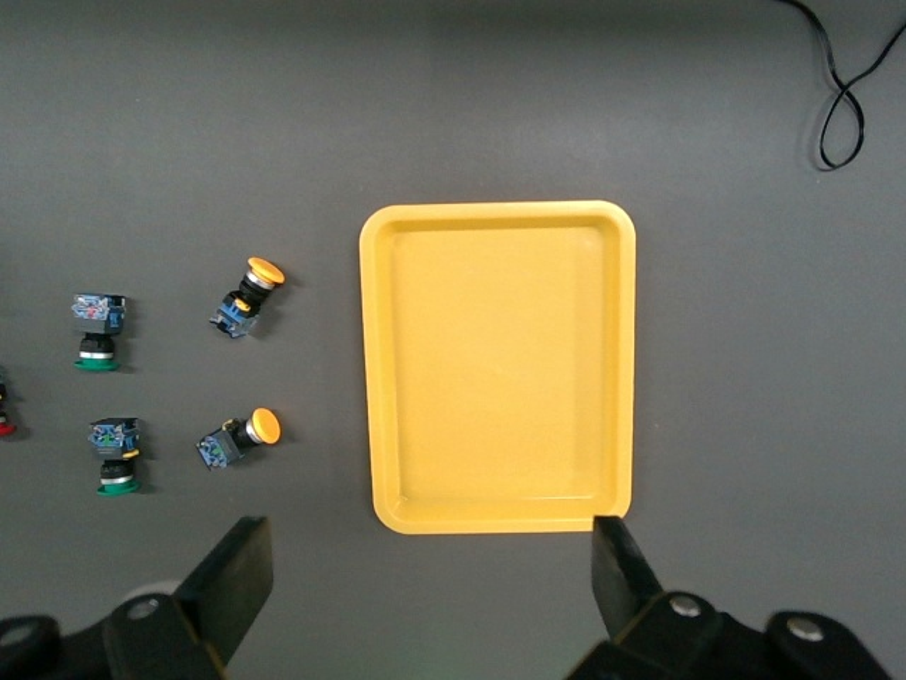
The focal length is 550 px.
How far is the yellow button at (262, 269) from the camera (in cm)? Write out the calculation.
Actual size ≈ 3.7 cm
Edges: (248, 262), (284, 280)
Apparent size = √((284 - 248)² + (280 - 262)²) = 40 px
Distance = focal length × actual size / apparent size = 550 × 3.7 / 40 = 50.9 cm
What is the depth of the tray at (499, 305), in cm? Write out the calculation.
Actual size ≈ 32.8 cm
Edges: (496, 204), (503, 531)
Apparent size = √((503 - 496)² + (531 - 204)²) = 327 px
Distance = focal length × actual size / apparent size = 550 × 32.8 / 327 = 55.2 cm
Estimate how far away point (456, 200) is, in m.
0.546
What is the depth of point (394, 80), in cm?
53.2
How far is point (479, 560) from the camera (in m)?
0.600
